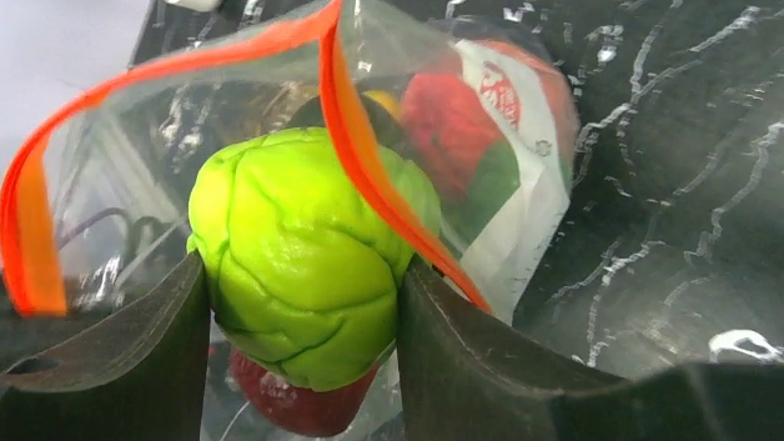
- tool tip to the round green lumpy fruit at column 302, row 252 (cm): 2.8
